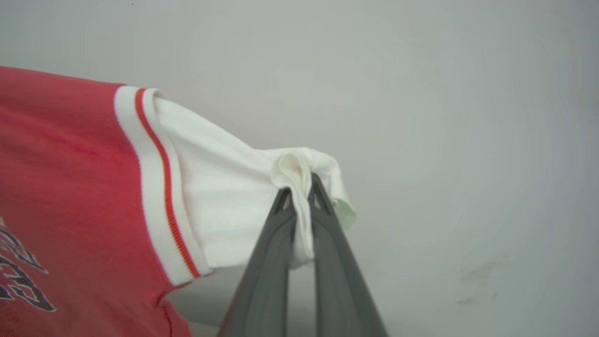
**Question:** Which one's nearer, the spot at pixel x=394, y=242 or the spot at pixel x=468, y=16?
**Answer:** That would be the spot at pixel x=468, y=16.

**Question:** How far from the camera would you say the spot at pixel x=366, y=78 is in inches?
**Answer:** It's 10.5 in away.

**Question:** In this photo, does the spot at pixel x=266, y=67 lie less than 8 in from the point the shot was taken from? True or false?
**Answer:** False.

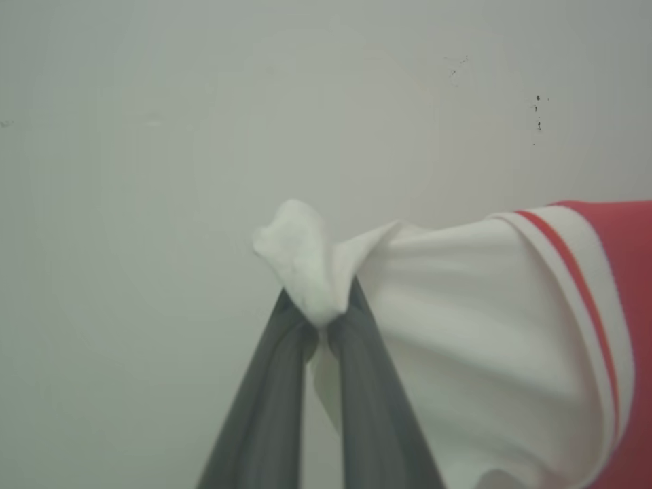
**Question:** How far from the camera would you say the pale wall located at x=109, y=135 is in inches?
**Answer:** It's 13.9 in away.

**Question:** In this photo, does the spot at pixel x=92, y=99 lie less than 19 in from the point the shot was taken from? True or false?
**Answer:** True.

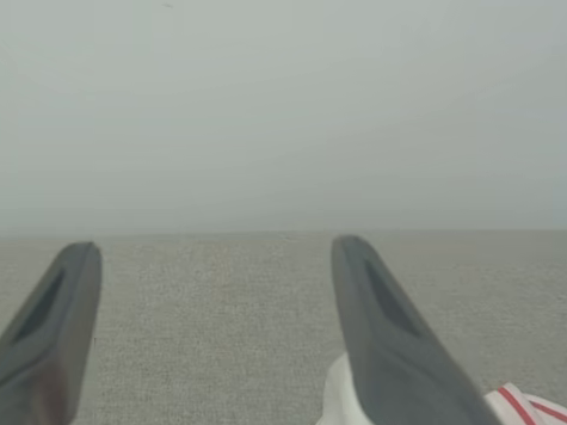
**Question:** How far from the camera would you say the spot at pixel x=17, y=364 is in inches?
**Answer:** It's 2.9 in away.

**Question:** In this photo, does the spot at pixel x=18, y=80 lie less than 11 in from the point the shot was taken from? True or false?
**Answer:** False.

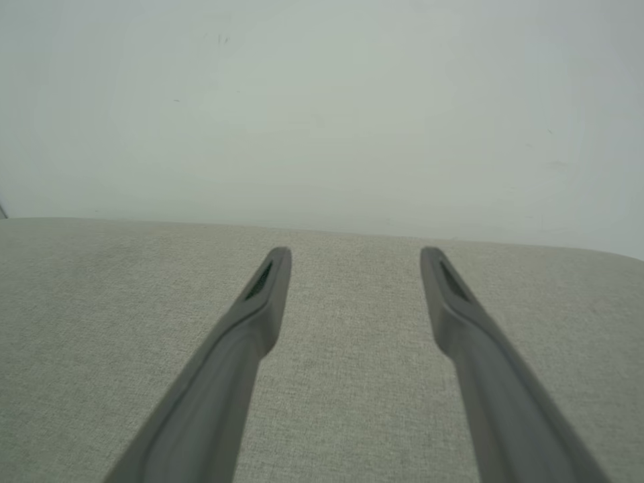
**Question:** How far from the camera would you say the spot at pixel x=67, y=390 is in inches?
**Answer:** It's 10.1 in away.

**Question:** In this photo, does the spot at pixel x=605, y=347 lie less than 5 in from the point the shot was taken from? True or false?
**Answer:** False.

